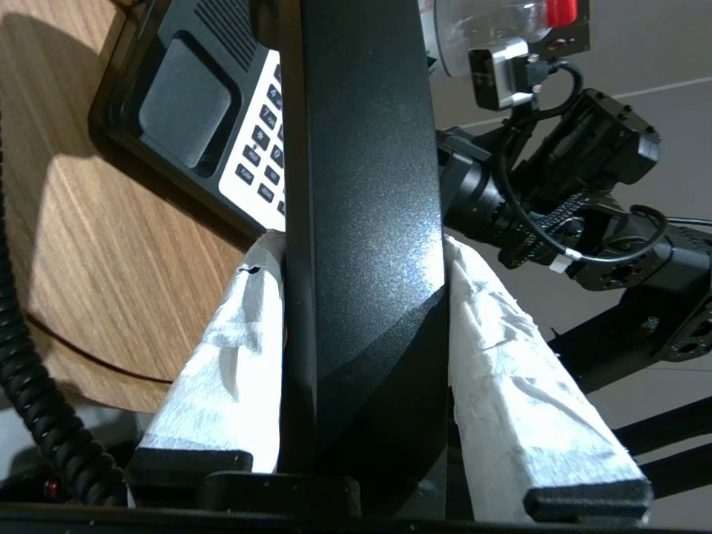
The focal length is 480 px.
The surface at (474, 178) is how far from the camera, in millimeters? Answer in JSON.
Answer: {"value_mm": 357}
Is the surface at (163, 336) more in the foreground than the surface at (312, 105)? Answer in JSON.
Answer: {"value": false}
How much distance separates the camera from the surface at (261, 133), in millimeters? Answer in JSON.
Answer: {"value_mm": 288}
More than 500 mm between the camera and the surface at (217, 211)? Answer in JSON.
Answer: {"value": false}
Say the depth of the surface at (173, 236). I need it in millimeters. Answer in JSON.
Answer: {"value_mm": 271}
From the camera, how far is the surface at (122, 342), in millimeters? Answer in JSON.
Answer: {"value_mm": 245}
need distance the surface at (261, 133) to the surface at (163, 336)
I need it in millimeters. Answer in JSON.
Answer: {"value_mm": 133}
